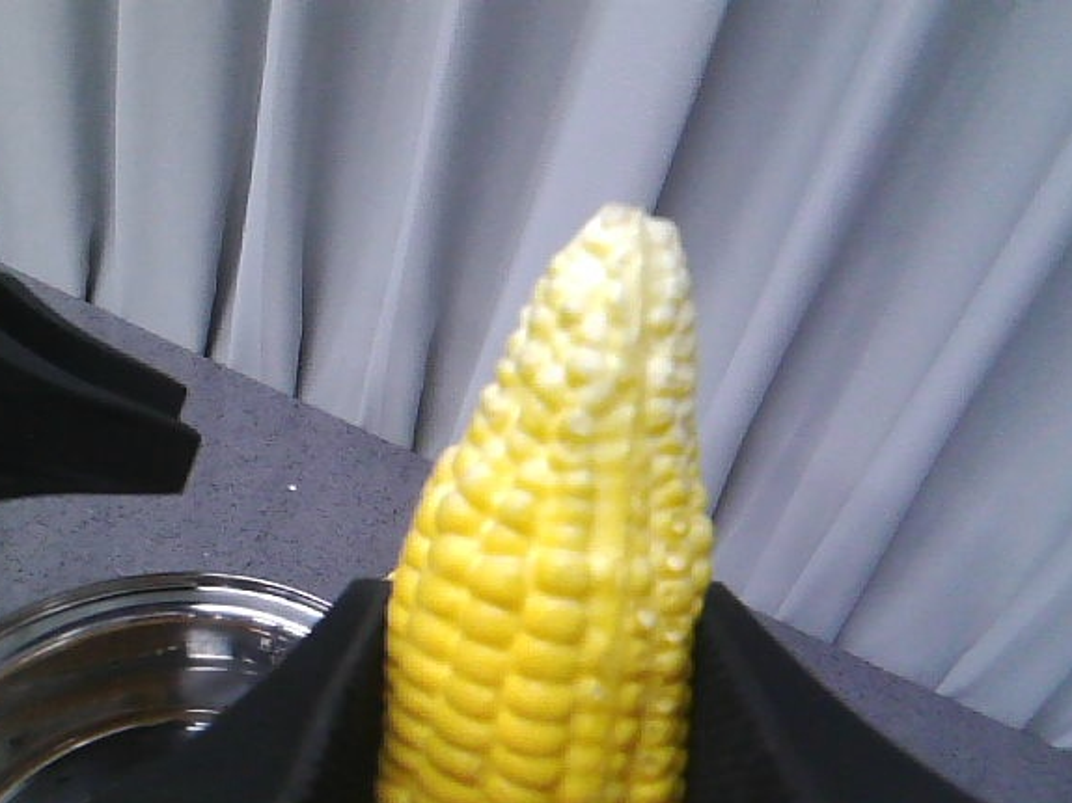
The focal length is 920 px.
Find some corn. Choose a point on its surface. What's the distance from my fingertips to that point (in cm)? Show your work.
Where the fingertips would meet: at (533, 657), depth ≈ 12.0 cm
Corn: at (550, 578), depth ≈ 9.2 cm
Ahead = object depth − fingertip depth = 9.2 − 12.0 = -2.8 cm
Right of the fingertips ≈ 0.2 cm
Down from the fingertips ≈ -1.5 cm
Distance = √(ahead² + right² + down²) = √((-2.8)² + 0.2² + (-1.5)²) = 3.2 cm
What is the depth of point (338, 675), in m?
0.090
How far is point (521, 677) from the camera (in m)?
0.094
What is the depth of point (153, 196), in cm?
77.2
